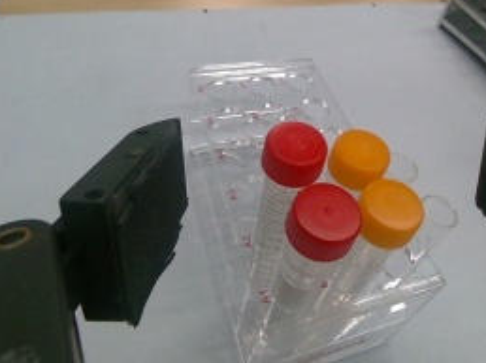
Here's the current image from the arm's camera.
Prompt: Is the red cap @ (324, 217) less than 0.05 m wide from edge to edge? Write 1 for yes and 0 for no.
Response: 1

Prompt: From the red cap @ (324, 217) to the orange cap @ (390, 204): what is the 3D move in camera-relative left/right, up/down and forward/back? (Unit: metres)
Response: right: 0.022 m, up: 0.001 m and forward: 0.014 m

